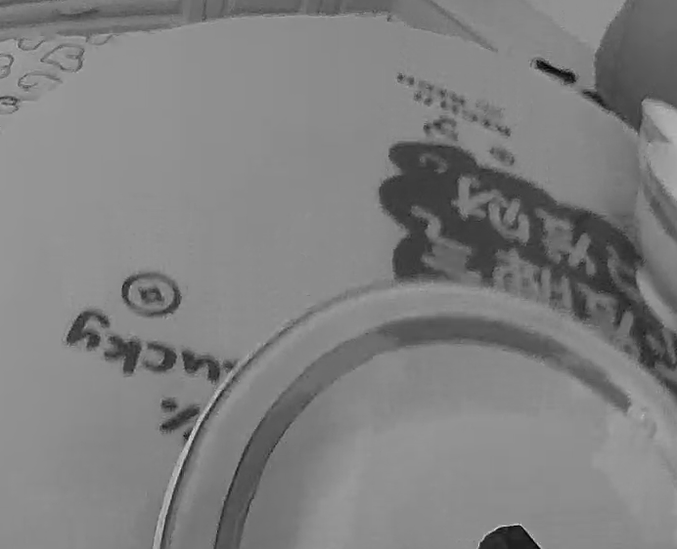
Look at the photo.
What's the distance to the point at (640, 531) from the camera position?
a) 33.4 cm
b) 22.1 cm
b
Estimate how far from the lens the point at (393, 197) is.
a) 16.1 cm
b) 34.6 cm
b
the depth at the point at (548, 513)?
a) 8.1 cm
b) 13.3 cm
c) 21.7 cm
c
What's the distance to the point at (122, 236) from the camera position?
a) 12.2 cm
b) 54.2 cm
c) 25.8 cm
c
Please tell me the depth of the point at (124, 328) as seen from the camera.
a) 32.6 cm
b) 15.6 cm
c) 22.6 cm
c
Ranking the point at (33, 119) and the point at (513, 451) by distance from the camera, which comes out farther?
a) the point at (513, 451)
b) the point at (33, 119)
b
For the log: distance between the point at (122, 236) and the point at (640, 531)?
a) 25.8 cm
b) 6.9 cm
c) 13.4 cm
a
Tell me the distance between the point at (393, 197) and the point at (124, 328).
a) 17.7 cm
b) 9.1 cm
a
